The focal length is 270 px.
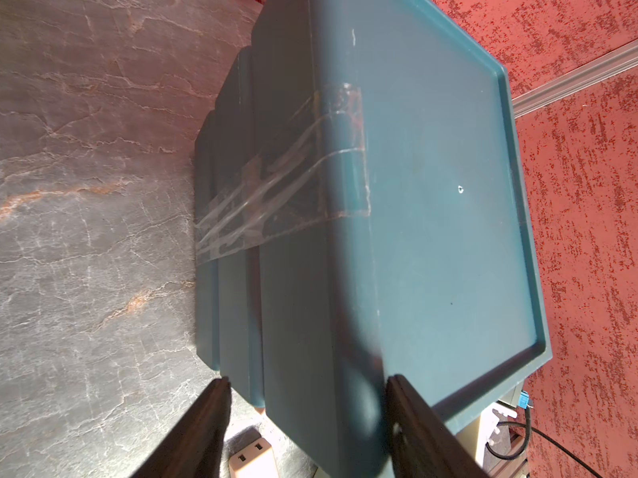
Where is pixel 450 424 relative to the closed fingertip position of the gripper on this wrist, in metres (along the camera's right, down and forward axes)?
(0.058, 0.022, 0.018)

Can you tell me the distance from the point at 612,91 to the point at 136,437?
926 millimetres

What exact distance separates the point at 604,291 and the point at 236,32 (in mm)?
790

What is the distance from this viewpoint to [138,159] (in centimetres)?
25.1

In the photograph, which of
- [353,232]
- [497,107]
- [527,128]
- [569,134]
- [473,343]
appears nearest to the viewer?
[353,232]

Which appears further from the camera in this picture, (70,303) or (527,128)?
(527,128)

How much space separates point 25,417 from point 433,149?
0.324 meters

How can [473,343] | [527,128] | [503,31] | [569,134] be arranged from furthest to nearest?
[527,128]
[569,134]
[503,31]
[473,343]

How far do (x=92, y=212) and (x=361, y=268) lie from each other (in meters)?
0.253

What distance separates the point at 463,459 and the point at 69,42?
1.223 feet

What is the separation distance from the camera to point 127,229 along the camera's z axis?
23.8cm

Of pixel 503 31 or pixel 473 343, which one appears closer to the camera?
pixel 473 343

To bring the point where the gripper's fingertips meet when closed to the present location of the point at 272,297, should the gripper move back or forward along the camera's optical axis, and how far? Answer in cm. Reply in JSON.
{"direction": "forward", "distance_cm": 2.5}

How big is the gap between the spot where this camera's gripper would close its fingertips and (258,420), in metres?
0.242

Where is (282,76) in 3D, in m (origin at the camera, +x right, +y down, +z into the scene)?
(-0.017, -0.069, 0.121)

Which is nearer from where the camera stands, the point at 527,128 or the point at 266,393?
the point at 266,393

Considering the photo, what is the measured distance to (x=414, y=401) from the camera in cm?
8.0

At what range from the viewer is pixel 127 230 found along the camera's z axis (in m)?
0.238

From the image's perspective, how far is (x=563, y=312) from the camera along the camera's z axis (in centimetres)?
60.9

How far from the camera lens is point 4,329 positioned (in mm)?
186

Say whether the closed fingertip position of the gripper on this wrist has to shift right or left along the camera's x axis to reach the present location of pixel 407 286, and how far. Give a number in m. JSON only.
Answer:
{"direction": "right", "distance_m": 0.041}

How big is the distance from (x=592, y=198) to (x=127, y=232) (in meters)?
0.819

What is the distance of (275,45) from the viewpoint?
0.414 ft

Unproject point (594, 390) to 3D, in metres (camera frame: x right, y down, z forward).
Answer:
(0.555, 0.286, 0.568)

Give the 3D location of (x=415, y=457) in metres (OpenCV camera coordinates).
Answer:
(0.025, 0.054, 0.073)

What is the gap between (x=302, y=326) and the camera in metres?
0.099

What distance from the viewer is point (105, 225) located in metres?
0.229
